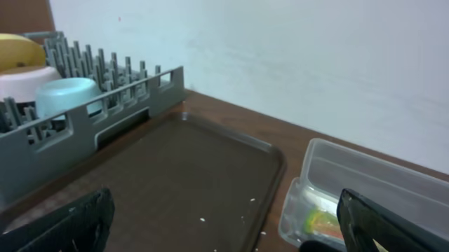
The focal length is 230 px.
fingertips → the brown serving tray seen at (192, 178) = 313 mm.
